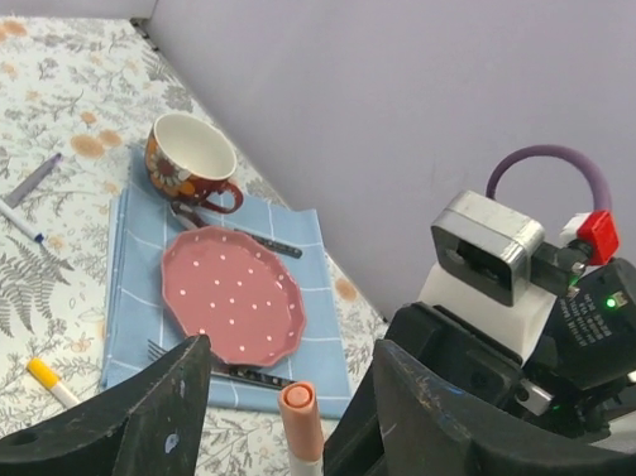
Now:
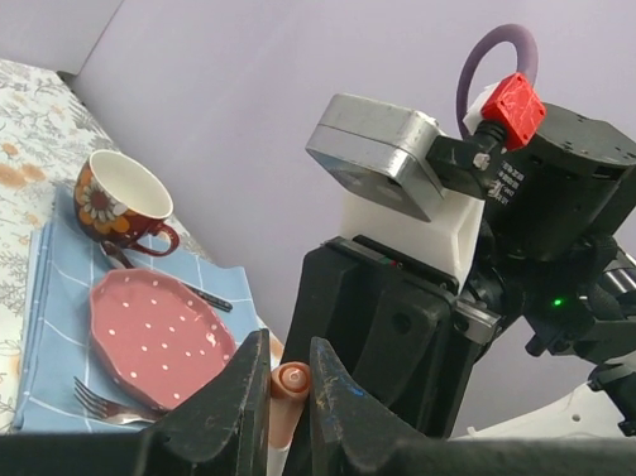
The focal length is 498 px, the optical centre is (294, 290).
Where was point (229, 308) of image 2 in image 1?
[299, 254]
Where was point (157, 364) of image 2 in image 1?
[224, 319]
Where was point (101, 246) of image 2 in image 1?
[171, 208]
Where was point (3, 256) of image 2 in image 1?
[86, 229]
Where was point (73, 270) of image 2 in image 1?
[148, 235]
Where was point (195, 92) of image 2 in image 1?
[260, 29]
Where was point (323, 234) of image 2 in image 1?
[393, 175]
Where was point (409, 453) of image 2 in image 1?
on the gripper
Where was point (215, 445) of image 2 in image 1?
on the gripper
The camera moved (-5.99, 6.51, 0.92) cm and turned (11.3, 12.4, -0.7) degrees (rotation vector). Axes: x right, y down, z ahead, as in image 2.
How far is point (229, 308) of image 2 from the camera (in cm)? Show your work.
In image 1: (299, 254)
Lens distortion: small
With the camera's turn undone = (299, 254) rotated by (-11.3, -12.4, 0.7) degrees = (189, 353)
Parallax in y = 353 − 308 = 45 px
Pixels from centre = 353 − 290 = 63 px
Depth = (focal length × move down − pixels from centre × move ahead) / parallax = (498 × 6.51 − 63 × 0.92) / 45 = (3241.98 − 57.96) / 45 = 3184.02 / 45 = 70.8 cm
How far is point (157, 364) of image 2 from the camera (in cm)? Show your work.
In image 1: (224, 319)
Lens distortion: small
With the camera's turn undone = (224, 319) rotated by (-11.3, -12.4, 0.7) degrees = (103, 423)
Parallax in y = 423 − 364 = 59 px
Pixels from centre = 423 − 290 = 133 px
Depth = (focal length × move down − pixels from centre × move ahead) / parallax = (498 × 6.51 − 133 × 0.92) / 59 = (3241.98 − 122.36) / 59 = 3119.62 / 59 = 52.9 cm
